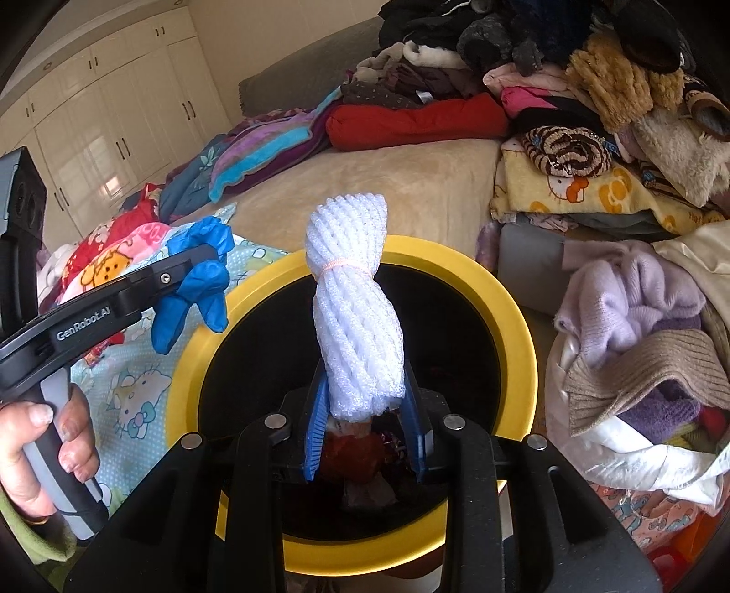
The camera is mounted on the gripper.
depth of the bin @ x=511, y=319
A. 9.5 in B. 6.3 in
B
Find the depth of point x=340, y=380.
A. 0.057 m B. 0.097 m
B
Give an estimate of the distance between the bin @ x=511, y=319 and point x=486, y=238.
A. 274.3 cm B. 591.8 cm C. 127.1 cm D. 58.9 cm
D
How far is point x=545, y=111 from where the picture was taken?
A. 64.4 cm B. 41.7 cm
B
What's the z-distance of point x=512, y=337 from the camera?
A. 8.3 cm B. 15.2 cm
B
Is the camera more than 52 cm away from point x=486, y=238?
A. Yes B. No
A
